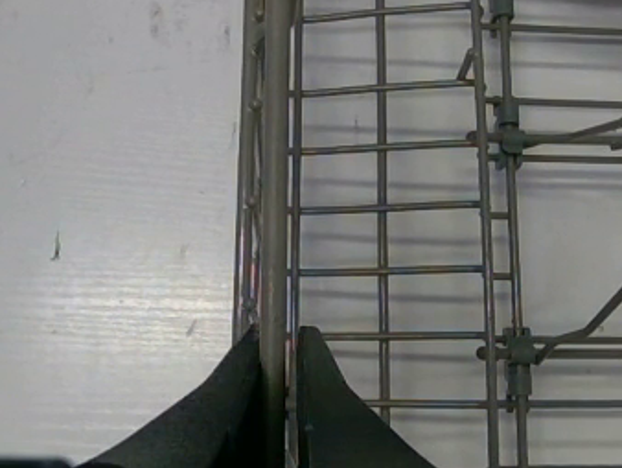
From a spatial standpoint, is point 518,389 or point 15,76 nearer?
point 518,389

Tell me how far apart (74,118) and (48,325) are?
10.9cm

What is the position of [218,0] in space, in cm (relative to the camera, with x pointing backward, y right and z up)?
(-39.7, -5.1, 12.7)

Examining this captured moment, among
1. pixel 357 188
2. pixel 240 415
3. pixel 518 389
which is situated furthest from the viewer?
pixel 357 188

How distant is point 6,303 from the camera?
0.358m

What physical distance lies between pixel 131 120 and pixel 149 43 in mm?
45

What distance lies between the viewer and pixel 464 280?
354 millimetres

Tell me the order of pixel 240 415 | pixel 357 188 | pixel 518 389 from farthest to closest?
pixel 357 188 → pixel 518 389 → pixel 240 415

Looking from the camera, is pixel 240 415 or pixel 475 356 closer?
pixel 240 415

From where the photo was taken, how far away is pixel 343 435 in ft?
0.288

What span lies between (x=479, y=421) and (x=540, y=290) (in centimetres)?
7.1

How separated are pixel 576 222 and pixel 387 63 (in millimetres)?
128

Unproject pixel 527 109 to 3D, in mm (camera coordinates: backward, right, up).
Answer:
(-379, 114, 65)

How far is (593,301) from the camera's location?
1.159ft

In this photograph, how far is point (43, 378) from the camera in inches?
13.77

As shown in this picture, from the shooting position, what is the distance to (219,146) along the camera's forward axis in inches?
14.90

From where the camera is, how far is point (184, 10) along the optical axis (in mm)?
396

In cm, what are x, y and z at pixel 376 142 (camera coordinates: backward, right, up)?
(-37.1, 3.4, 4.7)

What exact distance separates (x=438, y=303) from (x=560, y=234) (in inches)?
2.83

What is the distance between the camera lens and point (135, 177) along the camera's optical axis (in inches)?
14.73

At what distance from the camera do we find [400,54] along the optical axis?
386 millimetres

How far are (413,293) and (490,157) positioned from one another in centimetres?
7.9
